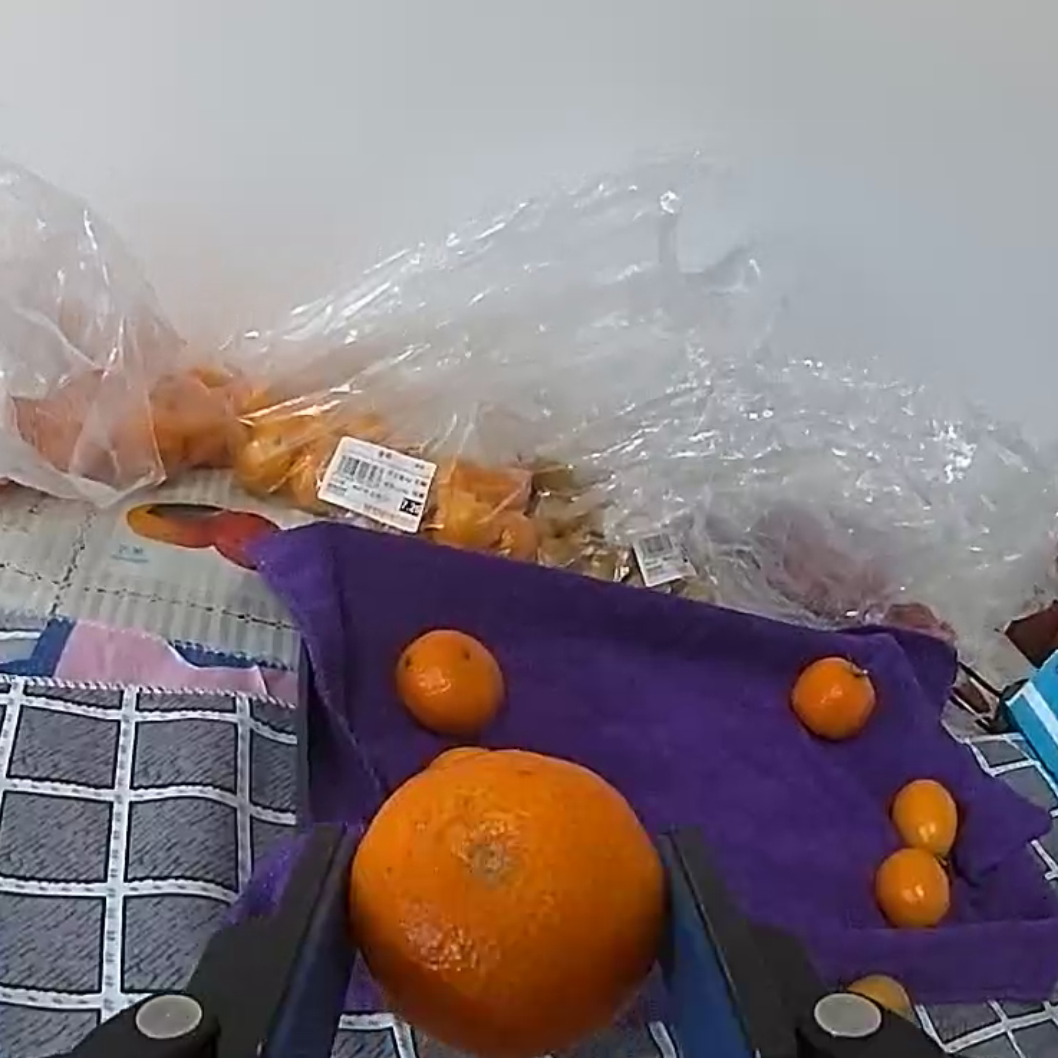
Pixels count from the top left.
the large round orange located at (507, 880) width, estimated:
3.7 cm.
